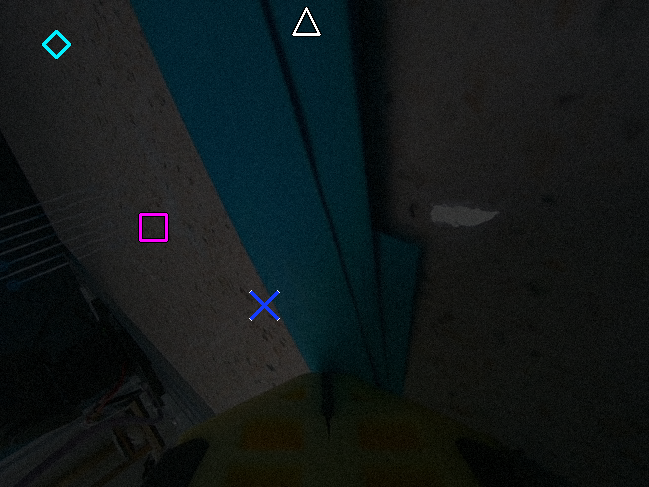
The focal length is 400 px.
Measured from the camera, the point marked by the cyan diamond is 151mm away.
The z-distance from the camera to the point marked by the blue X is 110mm.
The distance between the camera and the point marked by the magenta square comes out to 162mm.
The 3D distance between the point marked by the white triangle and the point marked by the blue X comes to 76mm.
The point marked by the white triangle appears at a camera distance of 49mm.
